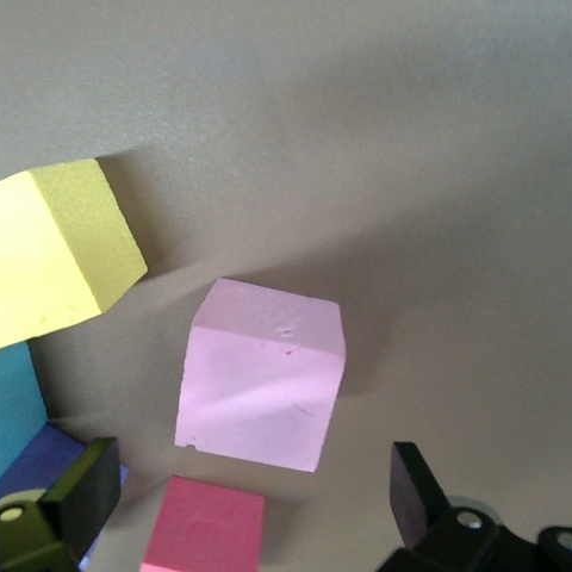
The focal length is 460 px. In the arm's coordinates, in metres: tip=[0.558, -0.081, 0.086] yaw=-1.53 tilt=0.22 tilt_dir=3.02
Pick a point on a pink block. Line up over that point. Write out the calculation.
Pink block: pixel (263, 368)
Where the gripper would land: (263, 414)
Error right in the picture ≈ 0.002 m
Error up in the picture ≈ 0.022 m
Picture right, in the arm's axes = (cos(yaw), sin(yaw)) = (cos(-1.53), sin(-1.53)) = (0.041, -0.999)
Picture up, in the arm's axes = (-sin(yaw), cos(yaw)) = (0.999, 0.041)
Move = error right × picture right + error up × picture up = 0.002 × (0.041, -0.999) + 0.022 × (0.999, 0.041) = (0.022, -0.001) m
New position = tip + move = (0.558, -0.081) + (0.022, -0.001) = (0.580, -0.082) m
Distance to move = √(0.022² + (-0.001)²) = 0.022 m
Lined up before the move (within 0.02 m)? 0.022 ≥ 0.02, so no
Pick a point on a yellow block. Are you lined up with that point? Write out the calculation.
Yellow block: pixel (23, 259)
Where the gripper would land: (263, 414)
Error right in the picture ≈ -0.089 m
Error up in the picture ≈ 0.070 m
Picture right, in the arm's axes = (cos(yaw), sin(yaw)) = (cos(-1.53), sin(-1.53)) = (0.041, -0.999)
Picture up, in the arm's axes = (-sin(yaw), cos(yaw)) = (0.999, 0.041)
Move = error right × picture right + error up × picture up = -0.089 × (0.041, -0.999) + 0.070 × (0.999, 0.041) = (0.066, 0.092) m
New position = tip + move = (0.558, -0.081) + (0.066, 0.092) = (0.624, 0.011) m
Distance to move = √(0.066² + 0.092²) = 0.113 m
Lined up (within 0.02 m)? 0.113 ≥ 0.02, so no
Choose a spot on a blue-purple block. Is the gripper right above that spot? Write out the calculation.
Blue-purple block: pixel (51, 452)
Where the gripper would land: (263, 414)
Error right in the picture ≈ -0.124 m
Error up in the picture ≈ -0.053 m
Picture right, in the arm's axes = (cos(yaw), sin(yaw)) = (cos(-1.53), sin(-1.53)) = (0.041, -0.999)
Picture up, in the arm's axes = (-sin(yaw), cos(yaw)) = (0.999, 0.041)
Move = error right × picture right + error up × picture up = -0.124 × (0.041, -0.999) + (-0.053) × (0.999, 0.041) = (-0.058, 0.122) m
New position = tip + move = (0.558, -0.081) + (-0.058, 0.122) = (0.500, 0.041) m
Distance to move = √((-0.058)² + 0.122²) = 0.135 m
Lined up (within 0.02 m)? 0.135 ≥ 0.02, so no
